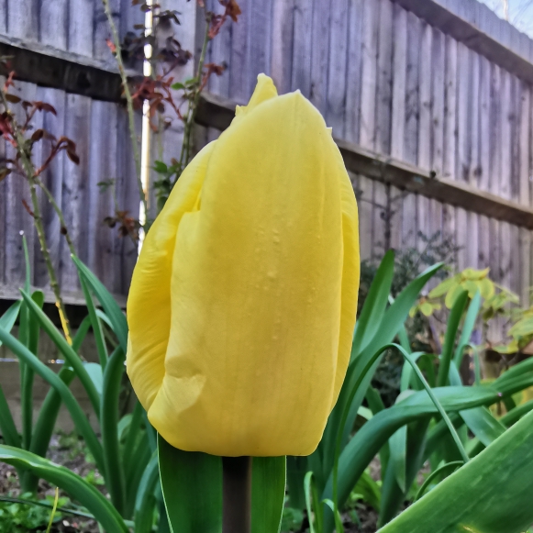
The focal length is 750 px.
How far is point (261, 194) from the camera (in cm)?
33.9
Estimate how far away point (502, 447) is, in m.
0.34
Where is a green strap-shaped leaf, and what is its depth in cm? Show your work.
Location: (363, 359)
Edges: (323, 471), (438, 263)
Apparent size = √((438 − 323)² + (471 − 263)²) = 238 px
Actual size ≈ 17.0 cm
Distance = focal length × actual size ÷ apparent size = 750 × 17.0 ÷ 238 = 53.6 cm
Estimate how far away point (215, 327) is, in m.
0.34
